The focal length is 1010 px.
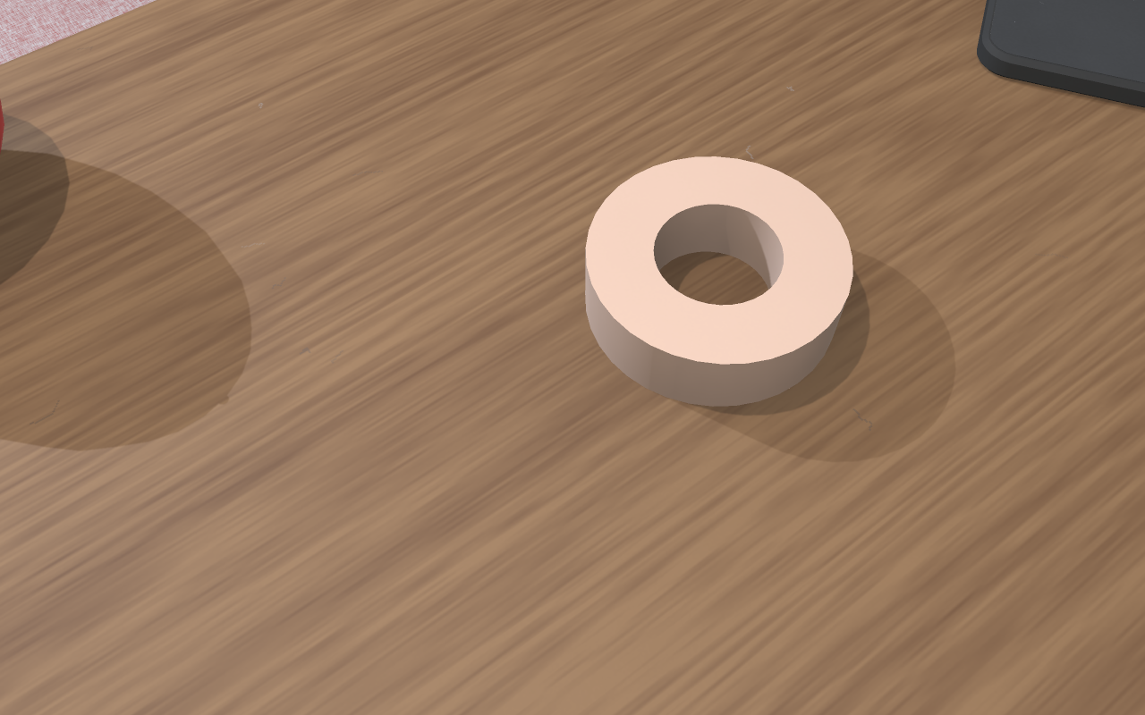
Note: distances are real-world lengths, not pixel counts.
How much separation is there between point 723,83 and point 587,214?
2.67 inches

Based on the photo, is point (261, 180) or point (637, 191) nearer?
point (637, 191)

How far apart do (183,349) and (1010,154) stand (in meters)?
0.236

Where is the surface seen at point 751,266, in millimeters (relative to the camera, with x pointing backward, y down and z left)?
(-269, -24, -48)

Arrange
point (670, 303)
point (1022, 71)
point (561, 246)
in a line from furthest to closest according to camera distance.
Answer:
point (1022, 71)
point (561, 246)
point (670, 303)

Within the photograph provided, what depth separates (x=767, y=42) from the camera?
1.048ft

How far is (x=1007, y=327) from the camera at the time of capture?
25.8 cm

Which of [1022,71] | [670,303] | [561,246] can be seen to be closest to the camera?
[670,303]

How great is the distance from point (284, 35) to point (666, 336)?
0.175 m

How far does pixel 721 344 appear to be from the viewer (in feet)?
0.764

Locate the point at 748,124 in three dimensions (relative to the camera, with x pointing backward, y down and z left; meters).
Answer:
(-0.299, -0.069, -0.052)

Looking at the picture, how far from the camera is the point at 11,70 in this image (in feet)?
1.031

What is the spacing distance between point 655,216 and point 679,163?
0.065ft

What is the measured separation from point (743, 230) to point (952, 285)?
58mm

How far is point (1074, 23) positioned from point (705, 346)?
17.8 cm

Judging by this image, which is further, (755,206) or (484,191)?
(484,191)

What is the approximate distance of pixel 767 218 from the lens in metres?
0.254

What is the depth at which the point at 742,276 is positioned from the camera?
0.268 meters

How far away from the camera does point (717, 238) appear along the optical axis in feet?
0.878

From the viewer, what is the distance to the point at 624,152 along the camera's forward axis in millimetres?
293

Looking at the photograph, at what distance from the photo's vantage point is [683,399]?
24.6cm

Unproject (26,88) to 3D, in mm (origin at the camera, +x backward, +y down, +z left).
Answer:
(-310, -83, 168)
